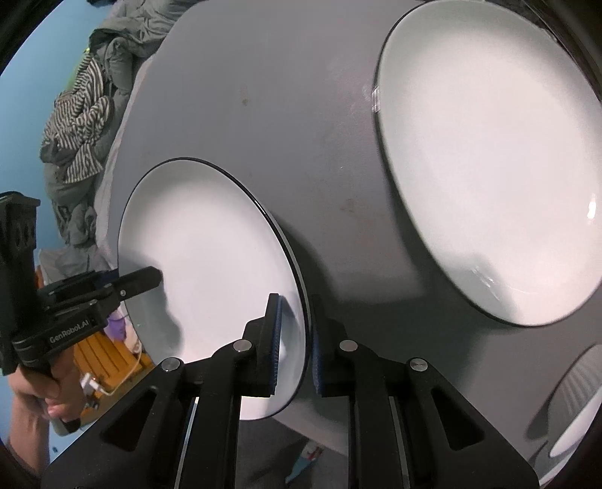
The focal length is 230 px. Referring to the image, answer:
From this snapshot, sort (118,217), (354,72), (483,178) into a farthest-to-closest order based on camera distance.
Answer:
(118,217) > (354,72) > (483,178)

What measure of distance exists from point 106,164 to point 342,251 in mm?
997

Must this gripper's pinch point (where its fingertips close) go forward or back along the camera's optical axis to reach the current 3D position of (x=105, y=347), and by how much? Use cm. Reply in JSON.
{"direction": "forward", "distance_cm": 56.4}

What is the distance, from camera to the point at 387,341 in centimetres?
11.3

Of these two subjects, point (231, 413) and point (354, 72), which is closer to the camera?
point (231, 413)

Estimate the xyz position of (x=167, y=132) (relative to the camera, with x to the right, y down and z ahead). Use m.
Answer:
(-0.105, -0.095, 0.157)

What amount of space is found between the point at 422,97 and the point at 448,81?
0.02m

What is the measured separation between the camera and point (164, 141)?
6.29 inches

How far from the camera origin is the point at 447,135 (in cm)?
7.5

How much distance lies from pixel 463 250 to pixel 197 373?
0.11 meters

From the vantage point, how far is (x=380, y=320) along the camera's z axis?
0.374 ft

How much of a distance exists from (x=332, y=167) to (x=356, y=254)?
4.6 cm

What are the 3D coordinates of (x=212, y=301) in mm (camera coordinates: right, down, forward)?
(-51, 36, 139)

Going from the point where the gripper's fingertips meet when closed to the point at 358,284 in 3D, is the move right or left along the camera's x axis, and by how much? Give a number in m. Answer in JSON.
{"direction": "right", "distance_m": 0.033}

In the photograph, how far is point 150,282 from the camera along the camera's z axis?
0.15 metres

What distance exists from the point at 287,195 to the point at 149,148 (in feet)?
0.49

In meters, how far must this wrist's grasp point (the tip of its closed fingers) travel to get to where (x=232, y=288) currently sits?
0.04

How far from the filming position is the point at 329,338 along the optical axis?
0.08 meters

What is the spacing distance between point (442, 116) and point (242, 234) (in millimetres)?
114

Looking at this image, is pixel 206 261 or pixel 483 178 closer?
pixel 483 178

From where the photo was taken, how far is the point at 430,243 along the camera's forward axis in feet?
0.27

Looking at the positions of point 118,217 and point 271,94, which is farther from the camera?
point 118,217

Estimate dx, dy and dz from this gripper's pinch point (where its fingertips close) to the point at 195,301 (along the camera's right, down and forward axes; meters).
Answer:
(-0.068, 0.002, 0.015)

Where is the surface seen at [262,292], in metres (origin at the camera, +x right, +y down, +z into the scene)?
(-0.017, 0.025, 0.122)

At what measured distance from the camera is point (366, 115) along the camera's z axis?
0.325 ft

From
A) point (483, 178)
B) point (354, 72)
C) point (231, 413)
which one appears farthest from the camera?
point (354, 72)

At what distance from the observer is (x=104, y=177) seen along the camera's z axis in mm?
675
